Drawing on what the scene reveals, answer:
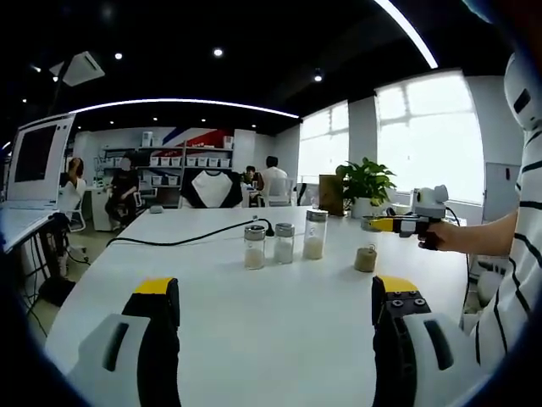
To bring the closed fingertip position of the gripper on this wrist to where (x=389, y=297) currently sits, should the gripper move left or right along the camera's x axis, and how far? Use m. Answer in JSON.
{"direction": "right", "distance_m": 0.062}

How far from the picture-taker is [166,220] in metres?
0.683

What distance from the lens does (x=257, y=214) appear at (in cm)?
98.9

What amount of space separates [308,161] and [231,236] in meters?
3.926

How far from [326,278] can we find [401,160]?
2.557 m

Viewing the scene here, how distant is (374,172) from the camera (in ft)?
3.032

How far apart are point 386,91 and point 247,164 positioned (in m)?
4.252

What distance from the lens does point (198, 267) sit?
33.9 cm

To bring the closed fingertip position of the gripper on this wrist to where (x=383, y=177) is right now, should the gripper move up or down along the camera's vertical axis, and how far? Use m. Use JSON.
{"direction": "up", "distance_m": 0.184}

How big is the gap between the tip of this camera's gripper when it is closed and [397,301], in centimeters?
8.8

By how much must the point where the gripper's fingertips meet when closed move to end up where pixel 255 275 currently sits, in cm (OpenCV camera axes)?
(-4.0, 9.9, 20.9)

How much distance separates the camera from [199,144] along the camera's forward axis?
4887 mm

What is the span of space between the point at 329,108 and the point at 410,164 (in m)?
2.279

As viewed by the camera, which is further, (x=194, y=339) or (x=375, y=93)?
(x=375, y=93)

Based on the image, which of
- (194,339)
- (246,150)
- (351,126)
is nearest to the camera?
(194,339)

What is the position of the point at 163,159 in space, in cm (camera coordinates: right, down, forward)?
(-320.7, -117.2, 419.2)

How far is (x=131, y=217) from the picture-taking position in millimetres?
2264

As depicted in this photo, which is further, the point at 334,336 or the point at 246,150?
the point at 246,150

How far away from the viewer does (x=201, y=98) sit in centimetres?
295.6

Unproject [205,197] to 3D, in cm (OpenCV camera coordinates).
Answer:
(-51.7, -3.1, 122.2)

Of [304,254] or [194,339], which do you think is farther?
[304,254]

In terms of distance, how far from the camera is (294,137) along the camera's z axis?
4.751m

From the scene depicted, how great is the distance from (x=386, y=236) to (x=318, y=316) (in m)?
0.568

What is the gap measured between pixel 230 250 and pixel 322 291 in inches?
10.51

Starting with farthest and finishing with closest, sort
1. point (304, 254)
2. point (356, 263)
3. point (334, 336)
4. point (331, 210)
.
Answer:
point (331, 210)
point (304, 254)
point (356, 263)
point (334, 336)

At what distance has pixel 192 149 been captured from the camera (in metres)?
4.676

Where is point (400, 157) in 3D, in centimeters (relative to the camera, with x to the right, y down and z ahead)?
(182.4, -64.5, 208.2)
